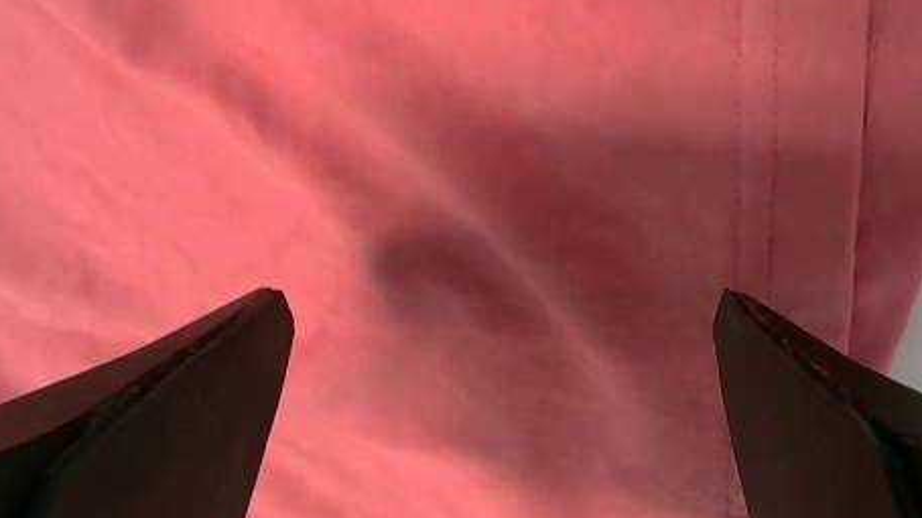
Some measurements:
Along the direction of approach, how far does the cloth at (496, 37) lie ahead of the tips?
Roughly 0.035 m ahead of the tips.
